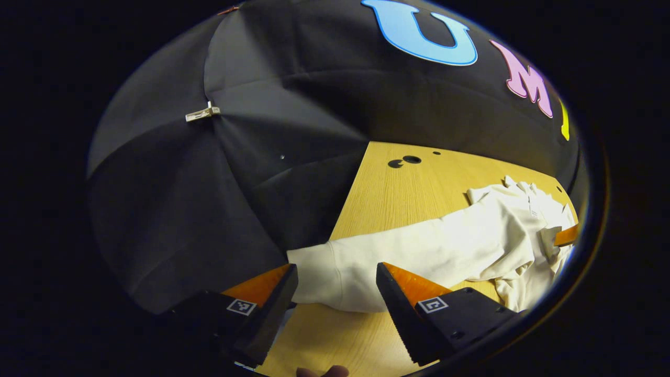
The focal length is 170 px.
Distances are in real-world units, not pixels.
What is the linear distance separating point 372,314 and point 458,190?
1.056 feet

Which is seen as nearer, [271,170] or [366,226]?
[366,226]

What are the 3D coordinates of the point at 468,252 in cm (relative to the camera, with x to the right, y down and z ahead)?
(19.5, 9.9, 16.8)

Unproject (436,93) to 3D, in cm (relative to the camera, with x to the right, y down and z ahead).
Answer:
(28.7, -31.4, 32.3)

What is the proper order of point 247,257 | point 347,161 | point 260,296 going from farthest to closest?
point 347,161
point 247,257
point 260,296

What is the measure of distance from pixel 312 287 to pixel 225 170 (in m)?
0.398

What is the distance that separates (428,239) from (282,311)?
8.33 inches

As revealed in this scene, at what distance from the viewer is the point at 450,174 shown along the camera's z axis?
0.351 metres

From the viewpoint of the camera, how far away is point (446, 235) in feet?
0.669

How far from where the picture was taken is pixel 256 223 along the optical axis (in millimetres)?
488

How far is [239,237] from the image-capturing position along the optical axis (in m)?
0.422

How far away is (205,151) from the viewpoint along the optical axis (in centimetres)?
32.1

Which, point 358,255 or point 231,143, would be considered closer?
point 358,255

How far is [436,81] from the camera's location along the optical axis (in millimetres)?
292

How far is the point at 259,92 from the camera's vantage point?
0.366 meters

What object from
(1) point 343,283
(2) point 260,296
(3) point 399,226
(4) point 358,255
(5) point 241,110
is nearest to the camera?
(2) point 260,296

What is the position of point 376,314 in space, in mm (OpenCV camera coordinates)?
(45, 148, 128)

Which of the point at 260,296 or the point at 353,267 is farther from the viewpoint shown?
the point at 353,267

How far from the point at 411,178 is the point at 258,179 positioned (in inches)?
16.47

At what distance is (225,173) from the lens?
1.262 ft

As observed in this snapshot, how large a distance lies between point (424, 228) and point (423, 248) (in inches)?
1.66

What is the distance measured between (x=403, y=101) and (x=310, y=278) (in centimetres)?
51.1

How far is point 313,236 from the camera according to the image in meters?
0.622
